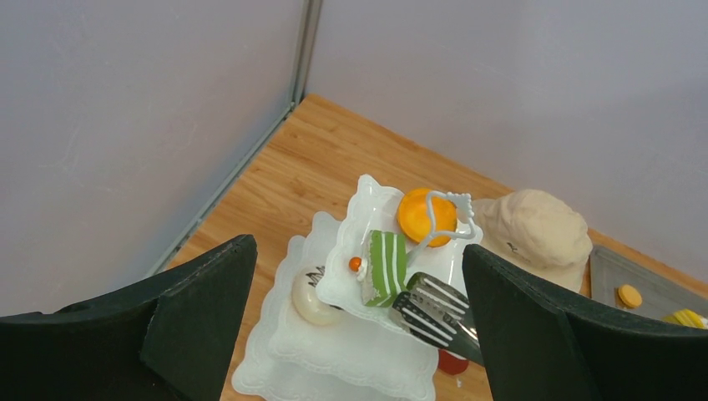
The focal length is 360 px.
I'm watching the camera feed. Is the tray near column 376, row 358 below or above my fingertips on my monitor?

below

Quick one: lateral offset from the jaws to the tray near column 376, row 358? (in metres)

0.019 m to the right

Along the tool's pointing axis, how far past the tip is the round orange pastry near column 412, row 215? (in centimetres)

13.8 cm

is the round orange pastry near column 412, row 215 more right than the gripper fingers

yes

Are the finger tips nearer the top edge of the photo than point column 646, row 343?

yes

